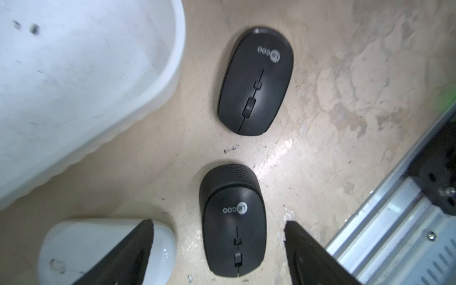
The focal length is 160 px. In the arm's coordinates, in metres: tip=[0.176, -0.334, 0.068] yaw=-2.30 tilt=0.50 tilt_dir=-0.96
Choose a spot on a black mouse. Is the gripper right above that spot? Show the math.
Black mouse: at (260, 67)
Going straight down, the gripper lands at: (216, 208)
Gap right in the picture ~ 0.036 m
Gap up in the picture ~ 0.103 m
Picture right, in the arm's axes = (cos(yaw), sin(yaw)) = (cos(-2.30), sin(-2.30)) = (-0.666, -0.746)
Picture up, in the arm's axes = (-sin(yaw), cos(yaw)) = (0.746, -0.666)
Move = gap right * picture right + gap up * picture up = 0.036 * (-0.666, -0.746) + 0.103 * (0.746, -0.666) = (0.053, -0.095) m
Goal = tip + move = (0.176, -0.334) + (0.053, -0.095) = (0.229, -0.429) m
Distance to move = sqrt(0.053**2 + (-0.095)**2) = 0.109 m
Lined up (within 0.02 m)? 0.109 >= 0.02, so no
